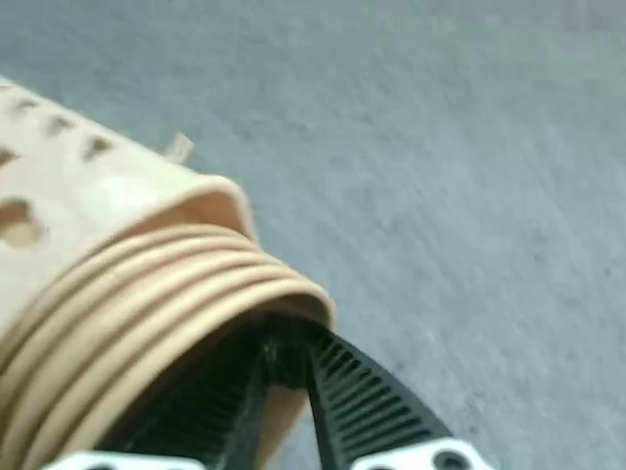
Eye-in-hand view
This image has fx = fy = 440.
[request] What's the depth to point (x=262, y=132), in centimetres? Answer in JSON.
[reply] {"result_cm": 20.4}
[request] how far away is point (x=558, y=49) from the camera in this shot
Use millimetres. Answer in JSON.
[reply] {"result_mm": 269}
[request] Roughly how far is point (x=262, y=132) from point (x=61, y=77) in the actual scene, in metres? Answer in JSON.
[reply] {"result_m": 0.091}
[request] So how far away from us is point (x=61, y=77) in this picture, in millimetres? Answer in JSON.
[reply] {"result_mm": 195}
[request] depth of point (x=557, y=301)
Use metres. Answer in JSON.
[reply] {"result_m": 0.198}
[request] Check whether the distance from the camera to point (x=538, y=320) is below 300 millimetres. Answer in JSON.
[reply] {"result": true}
